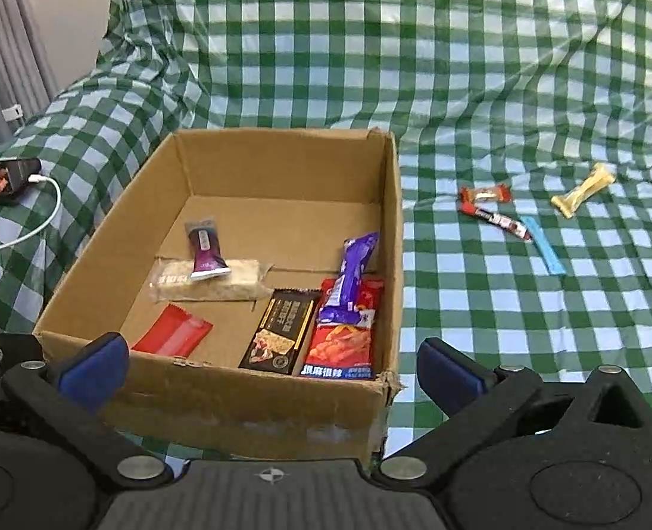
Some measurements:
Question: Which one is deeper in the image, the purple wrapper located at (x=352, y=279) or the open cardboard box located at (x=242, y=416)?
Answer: purple wrapper

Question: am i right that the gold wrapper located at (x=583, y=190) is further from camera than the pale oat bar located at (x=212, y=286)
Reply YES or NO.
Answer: YES

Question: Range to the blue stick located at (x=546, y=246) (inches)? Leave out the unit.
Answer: 20.0

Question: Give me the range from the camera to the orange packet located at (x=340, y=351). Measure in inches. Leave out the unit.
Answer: 15.0

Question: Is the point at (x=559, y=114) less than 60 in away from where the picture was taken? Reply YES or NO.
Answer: YES

